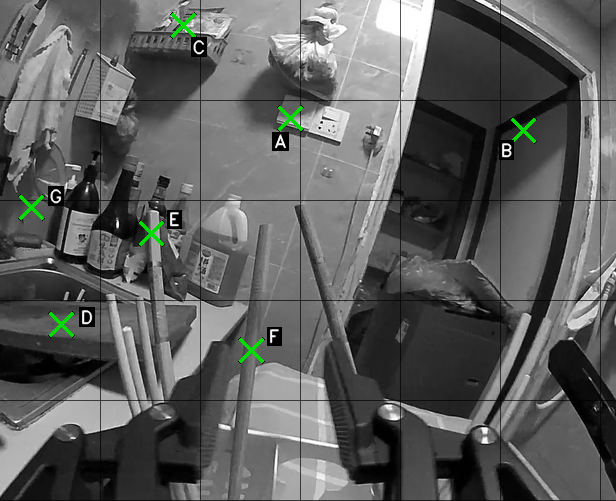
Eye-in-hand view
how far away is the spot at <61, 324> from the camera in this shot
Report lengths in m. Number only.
0.301

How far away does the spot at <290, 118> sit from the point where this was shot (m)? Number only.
0.766

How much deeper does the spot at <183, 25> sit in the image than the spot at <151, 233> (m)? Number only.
0.526

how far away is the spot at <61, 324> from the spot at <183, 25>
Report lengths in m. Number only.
0.803

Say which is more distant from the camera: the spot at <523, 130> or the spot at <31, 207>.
spot at <523, 130>

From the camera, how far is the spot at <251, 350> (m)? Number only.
0.154

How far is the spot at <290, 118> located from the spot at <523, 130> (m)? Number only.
1.567

